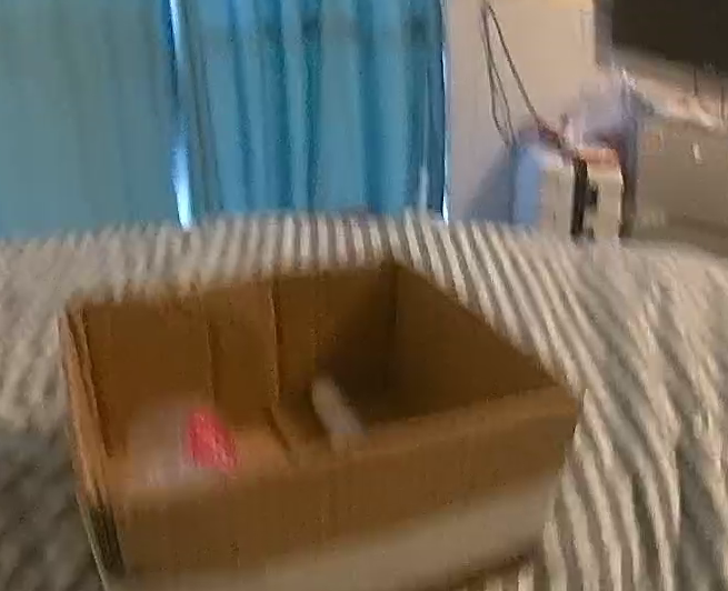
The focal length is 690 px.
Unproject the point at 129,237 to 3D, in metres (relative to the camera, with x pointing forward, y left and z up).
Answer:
(0.762, 0.265, 0.074)

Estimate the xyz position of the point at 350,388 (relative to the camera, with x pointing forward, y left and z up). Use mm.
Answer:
(454, 9, -61)

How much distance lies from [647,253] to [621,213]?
1.36 metres

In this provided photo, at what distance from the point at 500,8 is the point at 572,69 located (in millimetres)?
305

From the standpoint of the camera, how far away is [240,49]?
2292 mm

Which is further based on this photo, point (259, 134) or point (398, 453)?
point (259, 134)

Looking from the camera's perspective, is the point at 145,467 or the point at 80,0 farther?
the point at 80,0

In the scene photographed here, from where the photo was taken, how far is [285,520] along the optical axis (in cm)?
23.4

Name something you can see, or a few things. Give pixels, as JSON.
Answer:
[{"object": "monitor", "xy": [699, 7]}, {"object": "open cardboard box", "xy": [316, 434]}]

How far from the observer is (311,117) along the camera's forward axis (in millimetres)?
2403

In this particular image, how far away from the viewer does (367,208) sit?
2525mm

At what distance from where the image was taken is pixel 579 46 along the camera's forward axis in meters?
2.19

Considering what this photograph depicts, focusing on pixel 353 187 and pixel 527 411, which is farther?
pixel 353 187

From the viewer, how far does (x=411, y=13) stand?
7.457ft

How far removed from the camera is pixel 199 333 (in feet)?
1.29

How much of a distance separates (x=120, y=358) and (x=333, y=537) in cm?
18.8

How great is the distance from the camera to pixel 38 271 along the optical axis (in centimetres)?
67.2

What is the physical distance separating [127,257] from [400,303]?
0.38 meters
